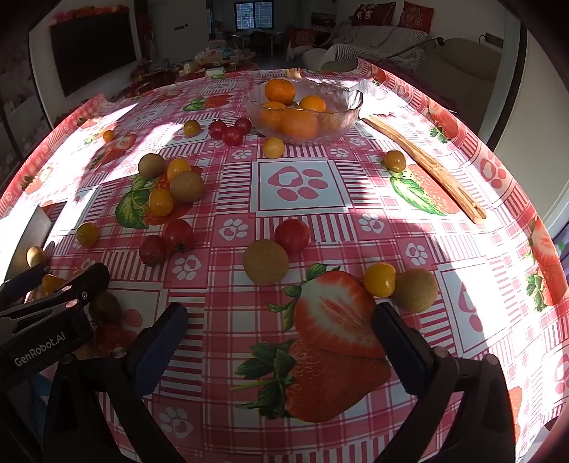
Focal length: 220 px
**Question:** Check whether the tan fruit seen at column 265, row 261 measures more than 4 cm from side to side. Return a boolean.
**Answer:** False

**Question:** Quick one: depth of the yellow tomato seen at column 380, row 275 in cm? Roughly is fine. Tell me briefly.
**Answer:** 11 cm or so.

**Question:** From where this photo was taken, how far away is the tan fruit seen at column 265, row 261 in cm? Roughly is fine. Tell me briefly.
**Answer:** Depth: 11 cm.

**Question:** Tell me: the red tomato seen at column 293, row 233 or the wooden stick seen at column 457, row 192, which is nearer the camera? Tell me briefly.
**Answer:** The red tomato, by the look of it.

